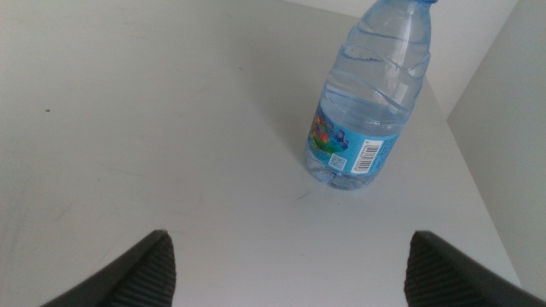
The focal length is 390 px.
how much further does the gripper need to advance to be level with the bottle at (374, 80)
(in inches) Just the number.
6.0
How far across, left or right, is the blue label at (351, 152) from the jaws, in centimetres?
right by 4.9
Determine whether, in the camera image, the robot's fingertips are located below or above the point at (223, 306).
above
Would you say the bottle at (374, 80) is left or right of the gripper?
right
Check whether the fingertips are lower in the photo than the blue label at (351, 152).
yes
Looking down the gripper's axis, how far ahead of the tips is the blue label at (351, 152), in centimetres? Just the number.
15.7
